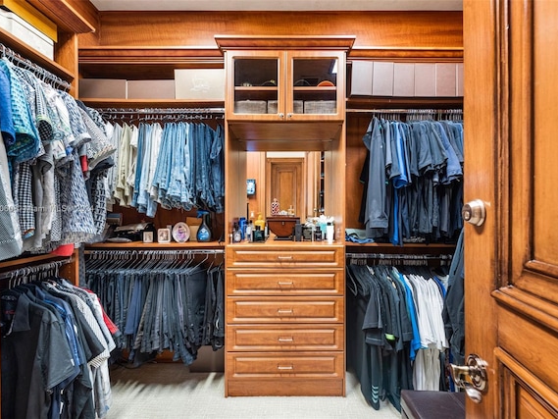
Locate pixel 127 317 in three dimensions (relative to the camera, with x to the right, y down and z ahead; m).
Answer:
(-1.00, 0.71, 1.94)

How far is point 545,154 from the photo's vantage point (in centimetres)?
44

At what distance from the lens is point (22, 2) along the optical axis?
4.71ft

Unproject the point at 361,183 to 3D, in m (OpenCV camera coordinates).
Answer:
(0.67, -0.22, 2.35)

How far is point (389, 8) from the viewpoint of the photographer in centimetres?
229

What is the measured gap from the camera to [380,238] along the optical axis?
2102 mm

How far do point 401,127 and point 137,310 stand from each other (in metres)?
2.17

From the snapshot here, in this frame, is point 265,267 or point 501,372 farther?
point 265,267

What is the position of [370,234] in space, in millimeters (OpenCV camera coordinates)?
(638, 171, 2022)

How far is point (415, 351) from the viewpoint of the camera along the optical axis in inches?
70.8

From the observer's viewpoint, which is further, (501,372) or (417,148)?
(417,148)

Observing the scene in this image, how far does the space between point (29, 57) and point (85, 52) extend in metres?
0.65

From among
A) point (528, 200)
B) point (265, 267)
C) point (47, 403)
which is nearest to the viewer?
point (528, 200)

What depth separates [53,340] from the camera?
128 centimetres

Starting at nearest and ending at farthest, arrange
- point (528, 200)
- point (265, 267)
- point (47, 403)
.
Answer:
point (528, 200) → point (47, 403) → point (265, 267)

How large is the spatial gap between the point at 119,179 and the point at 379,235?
183 cm

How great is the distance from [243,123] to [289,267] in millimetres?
997

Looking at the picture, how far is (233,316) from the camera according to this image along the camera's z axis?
1.88 metres

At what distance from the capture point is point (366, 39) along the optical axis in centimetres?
233

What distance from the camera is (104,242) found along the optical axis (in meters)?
2.11

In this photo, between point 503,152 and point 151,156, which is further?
point 151,156

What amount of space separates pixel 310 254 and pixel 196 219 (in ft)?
3.25

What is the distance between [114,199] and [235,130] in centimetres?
100
